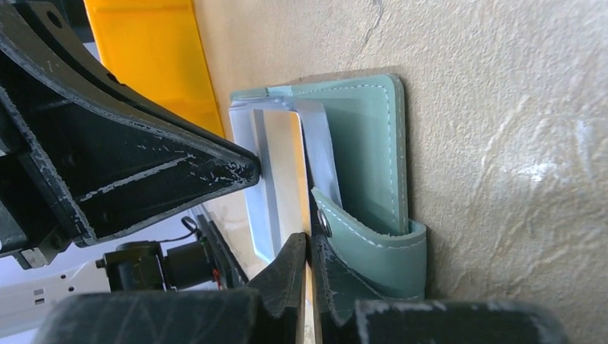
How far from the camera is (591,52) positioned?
0.052m

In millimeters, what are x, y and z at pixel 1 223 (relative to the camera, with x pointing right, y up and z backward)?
(-116, -20, -136)

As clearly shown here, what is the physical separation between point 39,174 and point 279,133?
0.097 m

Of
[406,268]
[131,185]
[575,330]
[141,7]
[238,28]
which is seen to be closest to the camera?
[575,330]

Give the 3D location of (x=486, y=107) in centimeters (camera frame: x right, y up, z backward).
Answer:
(3.7, 1.3, -7.0)

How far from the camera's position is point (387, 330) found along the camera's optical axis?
3.1cm

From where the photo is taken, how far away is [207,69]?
0.302 m

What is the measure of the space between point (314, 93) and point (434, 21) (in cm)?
5.6

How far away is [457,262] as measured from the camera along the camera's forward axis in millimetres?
87

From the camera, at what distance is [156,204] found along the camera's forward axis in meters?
0.170

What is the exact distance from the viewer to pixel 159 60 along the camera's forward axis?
0.927 feet

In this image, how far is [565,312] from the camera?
6.4 cm

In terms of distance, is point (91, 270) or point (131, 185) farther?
point (91, 270)

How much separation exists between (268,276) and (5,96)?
0.118 metres

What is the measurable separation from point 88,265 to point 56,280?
0.111ft

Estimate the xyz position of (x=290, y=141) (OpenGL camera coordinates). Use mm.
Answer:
(-5, 12, -137)

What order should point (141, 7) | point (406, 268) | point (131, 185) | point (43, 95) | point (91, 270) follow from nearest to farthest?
1. point (406, 268)
2. point (43, 95)
3. point (131, 185)
4. point (141, 7)
5. point (91, 270)

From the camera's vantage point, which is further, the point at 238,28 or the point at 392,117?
the point at 238,28

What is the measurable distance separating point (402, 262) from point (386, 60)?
54mm

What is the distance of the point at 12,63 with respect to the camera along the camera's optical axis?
0.435 ft

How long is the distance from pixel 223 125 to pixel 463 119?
245 mm

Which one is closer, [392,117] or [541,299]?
[541,299]

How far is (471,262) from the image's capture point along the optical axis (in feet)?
0.271
